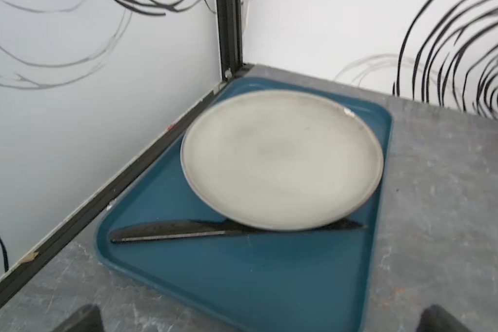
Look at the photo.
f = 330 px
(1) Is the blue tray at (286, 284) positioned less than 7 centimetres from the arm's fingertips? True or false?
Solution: false
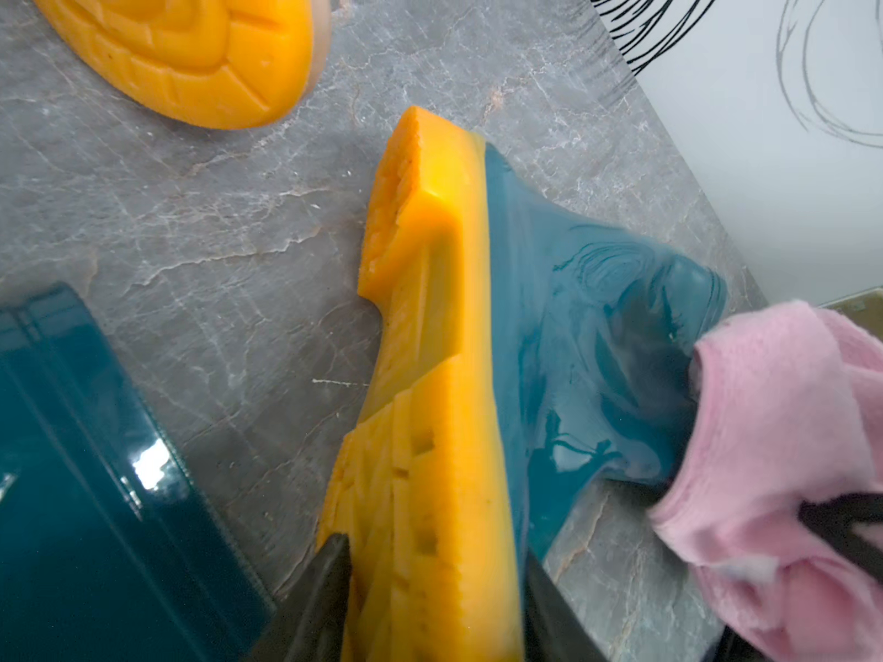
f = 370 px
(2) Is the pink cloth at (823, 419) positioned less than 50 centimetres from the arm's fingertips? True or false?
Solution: true
